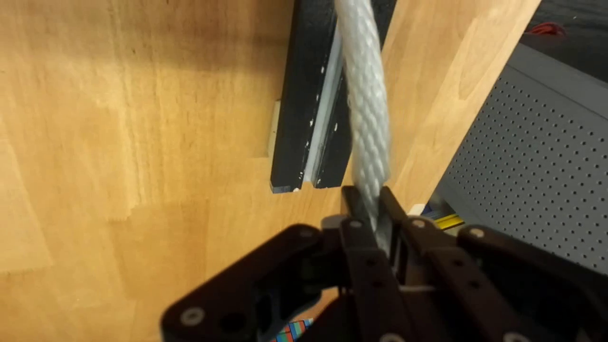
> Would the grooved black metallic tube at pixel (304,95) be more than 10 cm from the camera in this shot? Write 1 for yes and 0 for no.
1
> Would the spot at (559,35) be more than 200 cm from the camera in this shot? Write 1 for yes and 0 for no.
0
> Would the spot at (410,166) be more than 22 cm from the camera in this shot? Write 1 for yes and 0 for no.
1
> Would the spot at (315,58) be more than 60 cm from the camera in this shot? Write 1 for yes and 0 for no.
0
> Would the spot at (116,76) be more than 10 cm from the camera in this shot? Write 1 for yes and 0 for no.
1
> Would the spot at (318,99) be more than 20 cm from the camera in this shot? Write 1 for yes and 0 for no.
1
